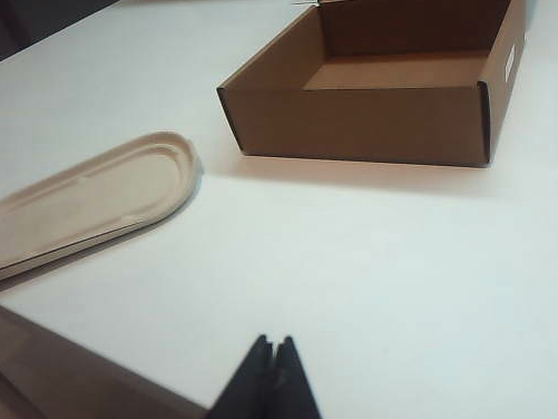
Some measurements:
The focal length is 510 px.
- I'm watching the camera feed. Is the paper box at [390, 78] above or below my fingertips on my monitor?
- Above.
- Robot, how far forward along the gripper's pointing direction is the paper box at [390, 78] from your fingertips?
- About 15.3 inches.
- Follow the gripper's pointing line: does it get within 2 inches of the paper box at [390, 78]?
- No.
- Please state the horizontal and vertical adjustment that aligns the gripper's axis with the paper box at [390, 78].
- Right: 2.5 inches; down: 4.1 inches.
